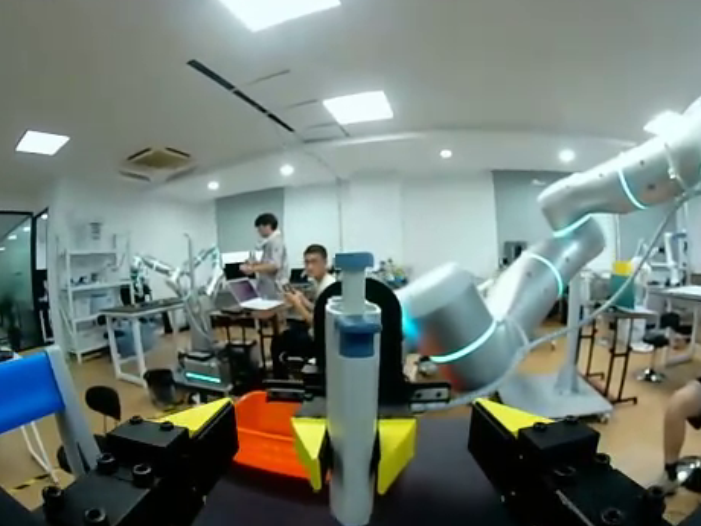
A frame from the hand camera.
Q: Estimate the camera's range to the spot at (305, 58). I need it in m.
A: 2.09 metres
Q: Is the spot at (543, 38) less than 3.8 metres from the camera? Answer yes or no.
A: Yes
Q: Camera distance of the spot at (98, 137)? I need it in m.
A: 2.56 metres
